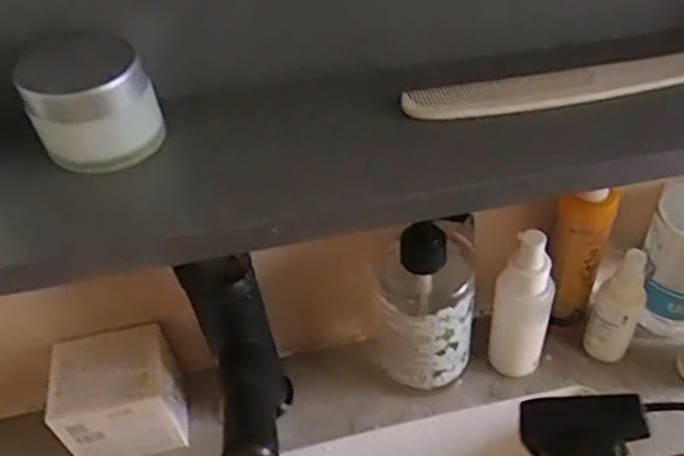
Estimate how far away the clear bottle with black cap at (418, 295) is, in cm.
46.3
